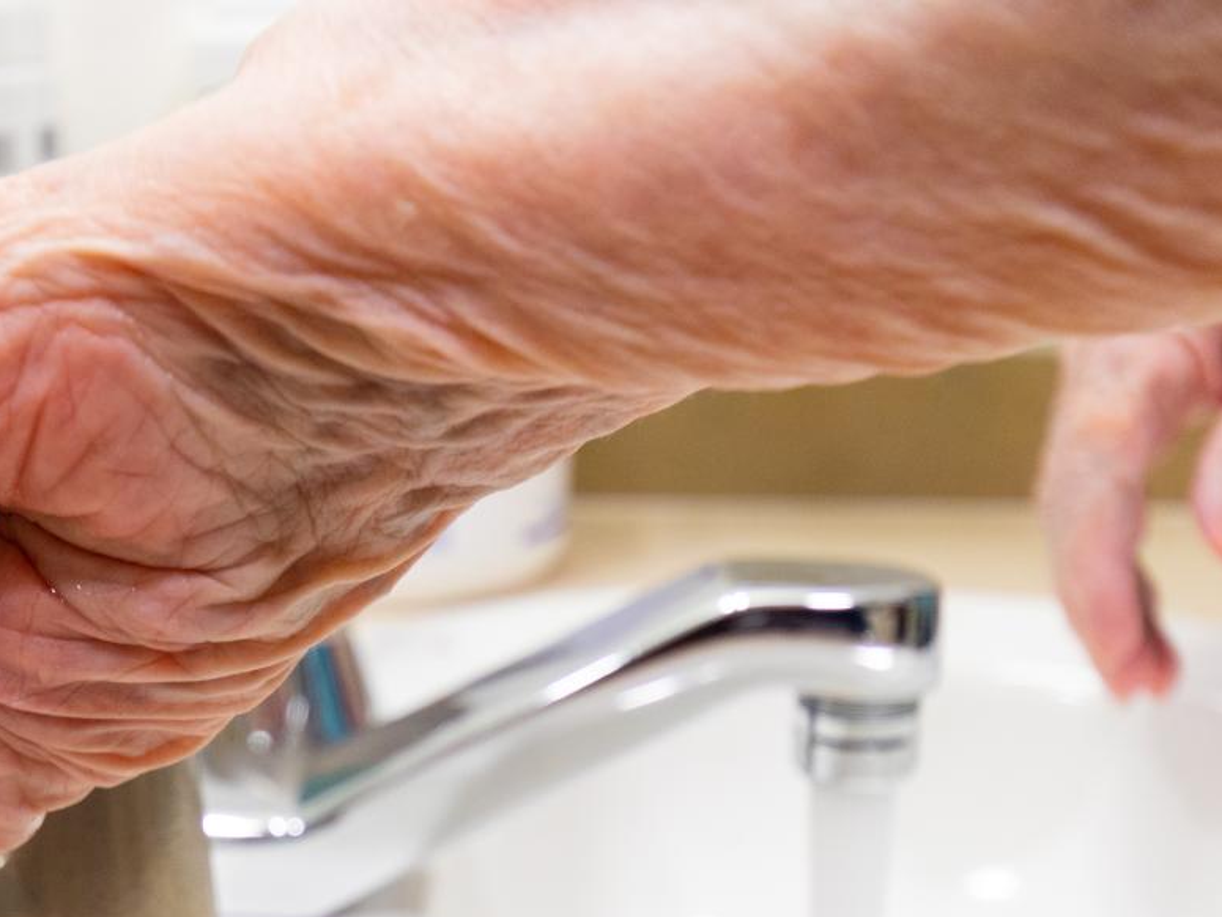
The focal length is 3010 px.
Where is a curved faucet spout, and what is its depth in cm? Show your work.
Position in the image: (556, 719)
Edge pixels: (207, 821), (937, 616)
Size in pixels = √((937 - 207)² + (821 - 616)²) = 758 px
Physical size ≈ 10.9 cm
Distance from the camera = focal length · physical size / size in pixels = 3010 · 10.9 / 758 = 43.3 cm
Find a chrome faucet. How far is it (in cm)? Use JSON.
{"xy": [139, 876], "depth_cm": 37.6}
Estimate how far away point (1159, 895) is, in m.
0.539
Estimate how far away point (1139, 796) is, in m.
0.546
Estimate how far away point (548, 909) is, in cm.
52.7
